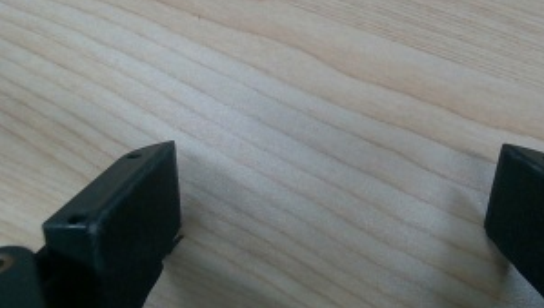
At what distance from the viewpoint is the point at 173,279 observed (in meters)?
0.10

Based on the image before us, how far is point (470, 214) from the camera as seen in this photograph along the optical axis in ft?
0.32

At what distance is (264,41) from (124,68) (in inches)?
1.77

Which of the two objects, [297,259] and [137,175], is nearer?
[137,175]

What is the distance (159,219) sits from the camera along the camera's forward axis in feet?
0.27

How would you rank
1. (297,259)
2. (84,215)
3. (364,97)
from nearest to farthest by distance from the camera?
(84,215), (297,259), (364,97)

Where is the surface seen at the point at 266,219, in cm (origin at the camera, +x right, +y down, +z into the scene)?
(-0.1, 1.7, 10.1)

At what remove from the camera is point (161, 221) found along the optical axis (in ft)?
0.28

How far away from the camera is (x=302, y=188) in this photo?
105 mm

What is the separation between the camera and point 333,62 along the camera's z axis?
12.3cm

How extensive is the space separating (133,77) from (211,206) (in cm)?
5.1

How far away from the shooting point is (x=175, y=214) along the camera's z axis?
97mm

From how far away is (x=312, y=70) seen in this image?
0.12 metres

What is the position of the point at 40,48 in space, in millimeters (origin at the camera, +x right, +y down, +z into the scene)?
(-75, -34, 132)

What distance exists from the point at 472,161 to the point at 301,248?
0.174 feet

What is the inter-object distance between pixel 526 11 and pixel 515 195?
3.32 inches

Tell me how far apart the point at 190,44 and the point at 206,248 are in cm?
6.7

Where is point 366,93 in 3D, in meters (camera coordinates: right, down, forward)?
(0.028, -0.018, 0.117)

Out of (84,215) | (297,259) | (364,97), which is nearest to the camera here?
(84,215)

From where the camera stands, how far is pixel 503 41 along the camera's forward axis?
0.12 meters

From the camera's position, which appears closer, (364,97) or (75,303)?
(75,303)

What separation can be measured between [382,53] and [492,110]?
0.121 feet

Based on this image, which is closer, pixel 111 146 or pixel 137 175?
pixel 137 175
